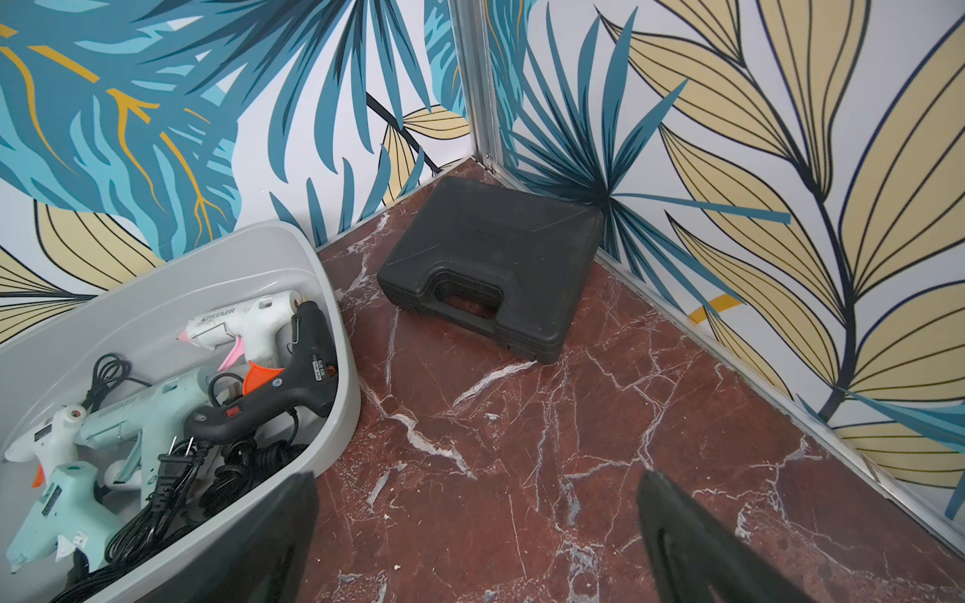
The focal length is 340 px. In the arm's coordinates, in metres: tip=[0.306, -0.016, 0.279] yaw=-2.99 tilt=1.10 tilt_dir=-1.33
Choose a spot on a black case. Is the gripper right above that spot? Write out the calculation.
Black case: at (494, 245)
Spot straight below the gripper: (525, 539)
Gap right in the image: about -0.012 m
Gap up in the image: about 0.269 m
Image right, in the arm's axes = (cos(yaw), sin(yaw)) = (cos(-2.99), sin(-2.99)) = (-0.989, -0.151)
Image up, in the arm's axes = (-sin(yaw), cos(yaw)) = (0.151, -0.989)
Move = gap right * image right + gap up * image up = -0.012 * (-0.989, -0.151) + 0.269 * (0.151, -0.989) = (0.052, -0.264) m
New position = tip + move = (0.306, -0.016) + (0.052, -0.264) = (0.358, -0.280) m
Distance to move = sqrt(0.052^2 + (-0.264)^2) = 0.269 m
Lined up (within 0.02 m)? 0.269 >= 0.02, so no
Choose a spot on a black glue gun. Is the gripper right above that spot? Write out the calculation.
Black glue gun: at (303, 384)
Spot straight below the gripper: (525, 539)
Gap right in the image: about -0.228 m
Gap up in the image: about 0.128 m
Image right, in the arm's axes = (cos(yaw), sin(yaw)) = (cos(-2.99), sin(-2.99)) = (-0.989, -0.151)
Image up, in the arm's axes = (-sin(yaw), cos(yaw)) = (0.151, -0.989)
Move = gap right * image right + gap up * image up = -0.228 * (-0.989, -0.151) + 0.128 * (0.151, -0.989) = (0.245, -0.092) m
New position = tip + move = (0.306, -0.016) + (0.245, -0.092) = (0.551, -0.108) m
Distance to move = sqrt(0.245^2 + (-0.092)^2) = 0.262 m
Lined up (within 0.02 m)? 0.262 >= 0.02, so no
